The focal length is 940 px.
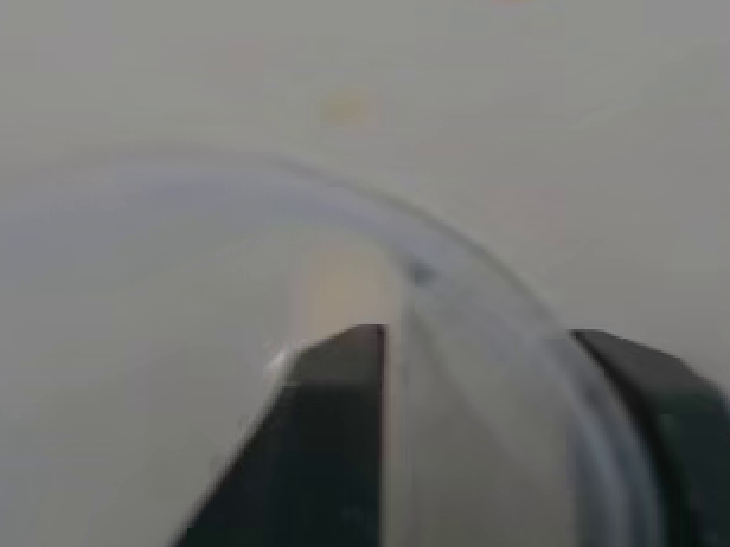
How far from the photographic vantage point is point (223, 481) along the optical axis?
71mm

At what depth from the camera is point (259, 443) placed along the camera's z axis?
7.3 centimetres

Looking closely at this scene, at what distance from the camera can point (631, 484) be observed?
0.073m

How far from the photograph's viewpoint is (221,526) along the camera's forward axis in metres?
0.068
